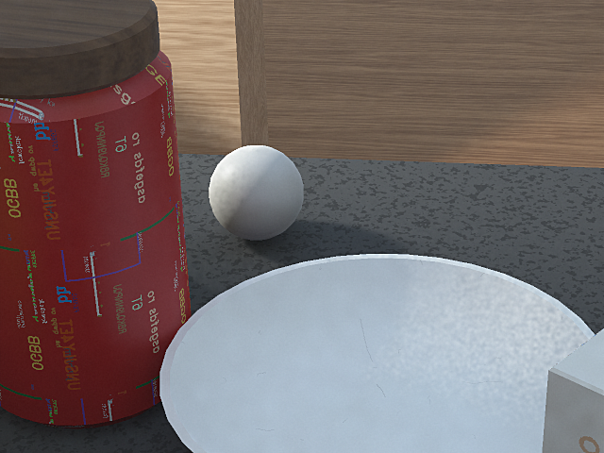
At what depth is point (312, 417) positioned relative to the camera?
413mm

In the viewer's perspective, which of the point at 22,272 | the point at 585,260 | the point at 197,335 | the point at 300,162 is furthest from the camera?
the point at 300,162

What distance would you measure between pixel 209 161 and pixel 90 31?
22.5 centimetres

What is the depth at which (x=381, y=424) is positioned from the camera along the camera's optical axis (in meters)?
0.41

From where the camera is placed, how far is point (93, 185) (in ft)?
1.22

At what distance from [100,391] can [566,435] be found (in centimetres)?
15.4

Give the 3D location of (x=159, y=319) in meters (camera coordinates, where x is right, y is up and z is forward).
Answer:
(-0.044, -0.029, 0.407)

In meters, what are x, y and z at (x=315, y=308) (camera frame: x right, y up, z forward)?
(0.005, -0.028, 0.448)

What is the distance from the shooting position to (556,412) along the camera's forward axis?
1.044 ft

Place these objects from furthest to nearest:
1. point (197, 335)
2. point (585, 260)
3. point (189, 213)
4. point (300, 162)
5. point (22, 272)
point (300, 162) → point (189, 213) → point (585, 260) → point (197, 335) → point (22, 272)

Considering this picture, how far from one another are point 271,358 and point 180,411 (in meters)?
0.06

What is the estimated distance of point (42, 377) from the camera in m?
0.40

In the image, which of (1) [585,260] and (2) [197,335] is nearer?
(2) [197,335]

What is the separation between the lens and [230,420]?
0.41 m

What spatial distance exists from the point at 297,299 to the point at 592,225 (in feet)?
0.47

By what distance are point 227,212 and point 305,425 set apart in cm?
12.0

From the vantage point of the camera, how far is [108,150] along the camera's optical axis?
0.37 m

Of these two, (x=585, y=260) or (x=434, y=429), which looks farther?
(x=585, y=260)

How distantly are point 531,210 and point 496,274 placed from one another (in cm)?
10.3

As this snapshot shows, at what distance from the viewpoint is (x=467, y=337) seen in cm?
43.9

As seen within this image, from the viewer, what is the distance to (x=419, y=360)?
438 millimetres

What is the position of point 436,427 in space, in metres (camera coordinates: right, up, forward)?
(0.042, -0.063, 0.407)
